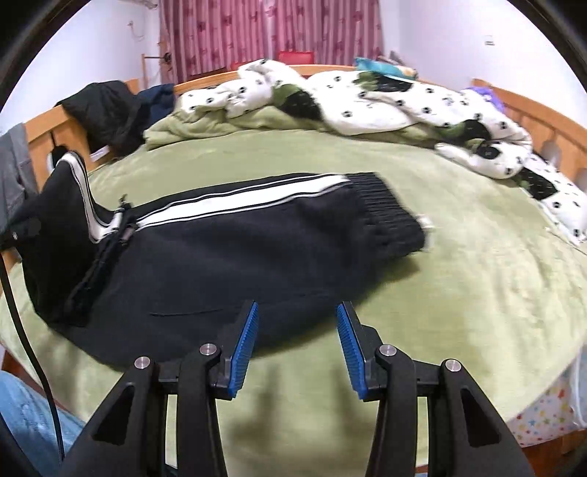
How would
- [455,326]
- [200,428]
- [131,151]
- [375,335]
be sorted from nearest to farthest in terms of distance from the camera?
[200,428], [375,335], [455,326], [131,151]

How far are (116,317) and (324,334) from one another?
0.197 m

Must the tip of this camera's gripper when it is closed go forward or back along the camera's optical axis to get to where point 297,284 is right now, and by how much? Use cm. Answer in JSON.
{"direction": "forward", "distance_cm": 8.4}

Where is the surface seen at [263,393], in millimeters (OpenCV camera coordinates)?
(-27, 113, 151)

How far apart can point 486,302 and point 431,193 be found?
25.4 centimetres

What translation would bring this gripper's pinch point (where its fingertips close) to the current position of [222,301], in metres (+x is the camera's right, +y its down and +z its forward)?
(-0.065, 0.007, 0.052)

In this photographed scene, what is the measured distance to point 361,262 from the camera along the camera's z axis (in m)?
0.212

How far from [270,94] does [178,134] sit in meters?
0.390

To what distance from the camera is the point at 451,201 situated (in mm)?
353

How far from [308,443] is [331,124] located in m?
0.747

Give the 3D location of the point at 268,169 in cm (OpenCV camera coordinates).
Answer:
(-6.1, -16.8, 45.1)

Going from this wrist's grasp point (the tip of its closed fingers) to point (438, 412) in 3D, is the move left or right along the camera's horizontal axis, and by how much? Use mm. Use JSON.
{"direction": "right", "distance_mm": 47}

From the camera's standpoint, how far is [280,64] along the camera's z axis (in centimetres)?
62.7

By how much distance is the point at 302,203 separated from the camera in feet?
0.931

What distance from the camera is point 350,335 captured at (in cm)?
9.0

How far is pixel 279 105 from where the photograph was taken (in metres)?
0.668

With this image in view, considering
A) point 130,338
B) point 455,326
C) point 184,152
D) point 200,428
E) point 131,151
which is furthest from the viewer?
point 131,151

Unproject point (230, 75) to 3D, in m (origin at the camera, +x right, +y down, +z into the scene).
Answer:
(-0.325, -0.840, 0.812)

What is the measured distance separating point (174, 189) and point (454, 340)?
1.737 feet

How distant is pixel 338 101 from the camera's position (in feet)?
2.015

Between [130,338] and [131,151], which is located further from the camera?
[131,151]

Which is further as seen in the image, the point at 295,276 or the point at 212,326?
the point at 295,276

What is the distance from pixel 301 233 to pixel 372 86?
0.678 m

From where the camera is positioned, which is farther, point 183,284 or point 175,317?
point 183,284

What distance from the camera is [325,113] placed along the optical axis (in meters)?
0.623

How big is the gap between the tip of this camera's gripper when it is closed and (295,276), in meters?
0.092

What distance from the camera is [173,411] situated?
0.130 meters
